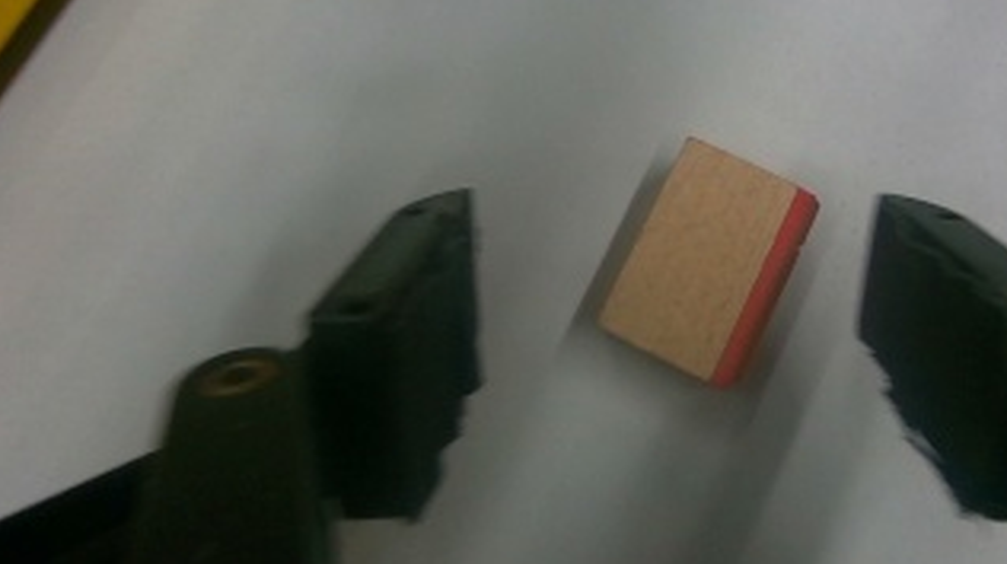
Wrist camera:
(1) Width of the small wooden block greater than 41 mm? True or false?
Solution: False
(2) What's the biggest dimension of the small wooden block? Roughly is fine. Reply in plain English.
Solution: Measured end to end, the small wooden block is approximately 35 mm.
